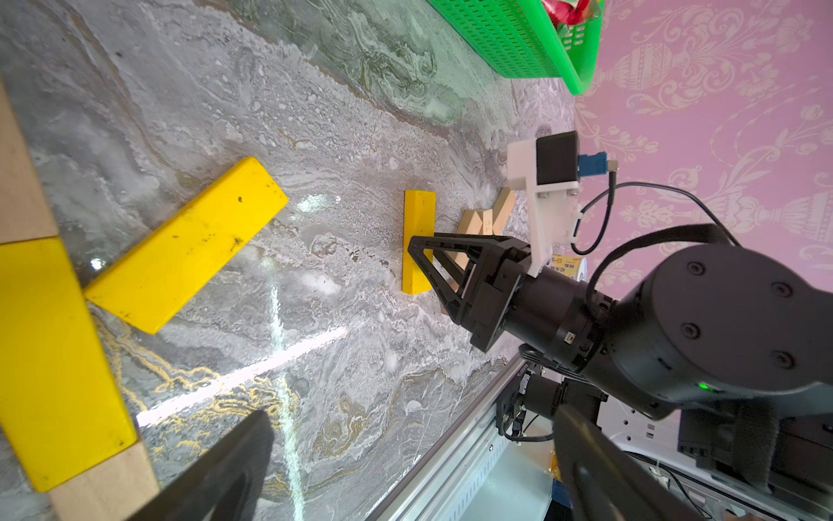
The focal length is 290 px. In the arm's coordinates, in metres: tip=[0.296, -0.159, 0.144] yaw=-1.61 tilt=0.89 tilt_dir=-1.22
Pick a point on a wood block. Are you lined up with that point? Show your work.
Wood block: at (114, 489)
Where the gripper would land if lowered straight down: (253, 319)
Gap right in the picture ≈ -0.068 m
Gap up in the picture ≈ -0.052 m
Picture right, in the arm's axes = (cos(yaw), sin(yaw)) = (cos(-1.61), sin(-1.61)) = (-0.039, -0.999)
Picture up, in the arm's axes = (-sin(yaw), cos(yaw)) = (0.999, -0.039)
Move = gap right × picture right + gap up × picture up = -0.068 × (-0.039, -0.999) + (-0.052) × (0.999, -0.039) = (-0.049, 0.070) m
Goal = tip + move = (0.296, -0.159) + (-0.049, 0.070) = (0.247, -0.089) m
Distance to move = √((-0.049)² + 0.070²) = 0.085 m
Lined up (within 0.02 m)? 0.085 ≥ 0.02, so no
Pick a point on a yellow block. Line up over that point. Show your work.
Yellow block: at (154, 279)
Where the gripper would land if lowered straight down: (253, 319)
Gap right in the picture ≈ -0.044 m
Gap up in the picture ≈ 0.034 m
Picture right, in the arm's axes = (cos(yaw), sin(yaw)) = (cos(-1.61), sin(-1.61)) = (-0.039, -0.999)
Picture up, in the arm's axes = (-sin(yaw), cos(yaw)) = (0.999, -0.039)
Move = gap right × picture right + gap up × picture up = -0.044 × (-0.039, -0.999) + 0.034 × (0.999, -0.039) = (0.036, 0.043) m
Goal = tip + move = (0.296, -0.159) + (0.036, 0.043) = (0.332, -0.116) m
Distance to move = √(0.036² + 0.043²) = 0.056 m
Lined up before moving (within 0.02 m)? 0.056 ≥ 0.02, so no
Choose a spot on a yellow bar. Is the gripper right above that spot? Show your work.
Yellow bar: at (421, 201)
Where the gripper would land if lowered straight down: (253, 319)
Gap right in the picture ≈ 0.144 m
Gap up in the picture ≈ 0.067 m
Picture right, in the arm's axes = (cos(yaw), sin(yaw)) = (cos(-1.61), sin(-1.61)) = (-0.039, -0.999)
Picture up, in the arm's axes = (-sin(yaw), cos(yaw)) = (0.999, -0.039)
Move = gap right × picture right + gap up × picture up = 0.144 × (-0.039, -0.999) + 0.067 × (0.999, -0.039) = (0.061, -0.146) m
Goal = tip + move = (0.296, -0.159) + (0.061, -0.146) = (0.357, -0.305) m
Distance to move = √(0.061² + (-0.146)²) = 0.158 m
Lined up (within 0.02 m)? 0.158 ≥ 0.02, so no
